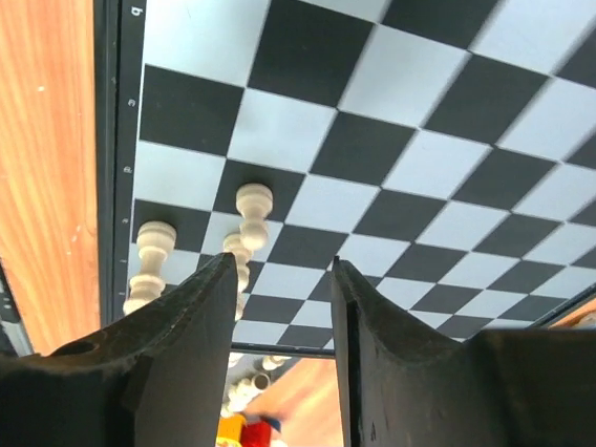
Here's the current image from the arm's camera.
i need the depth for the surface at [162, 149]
approximately 18.2 cm

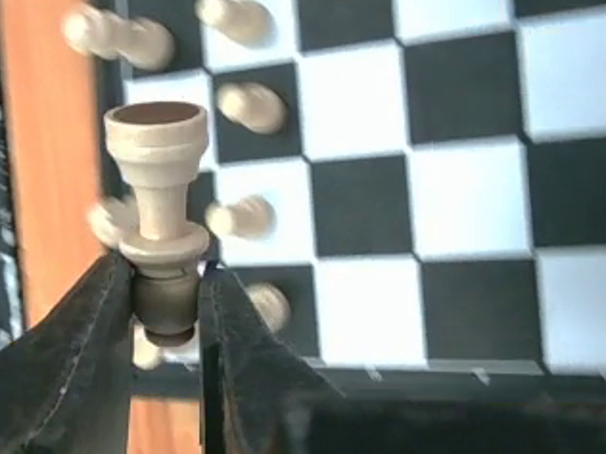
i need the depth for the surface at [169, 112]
approximately 13.2 cm

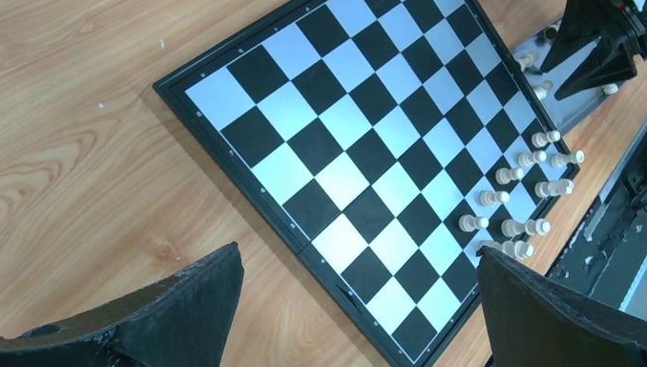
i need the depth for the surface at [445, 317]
approximately 36.1 cm

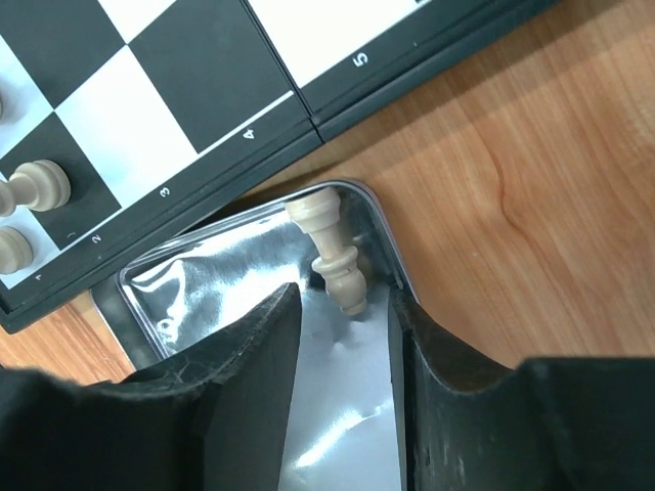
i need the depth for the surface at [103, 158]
approximately 14.2 cm

